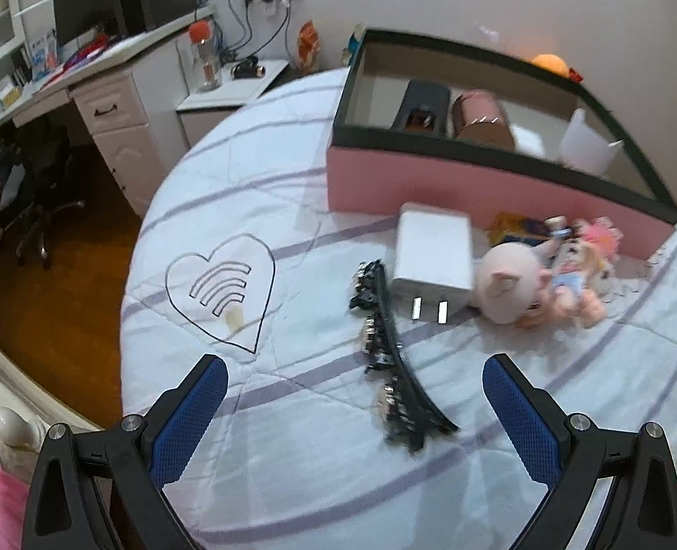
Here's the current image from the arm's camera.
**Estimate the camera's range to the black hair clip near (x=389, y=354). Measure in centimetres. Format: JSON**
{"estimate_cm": 13.0}

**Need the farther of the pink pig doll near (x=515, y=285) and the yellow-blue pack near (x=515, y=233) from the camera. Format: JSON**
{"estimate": "yellow-blue pack"}

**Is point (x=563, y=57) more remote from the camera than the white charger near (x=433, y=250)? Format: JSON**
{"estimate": true}

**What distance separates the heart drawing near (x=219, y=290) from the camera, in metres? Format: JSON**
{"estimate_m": 0.152}

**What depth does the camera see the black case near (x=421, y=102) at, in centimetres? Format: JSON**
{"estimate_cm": 23.1}

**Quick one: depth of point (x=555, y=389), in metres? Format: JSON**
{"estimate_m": 0.123}

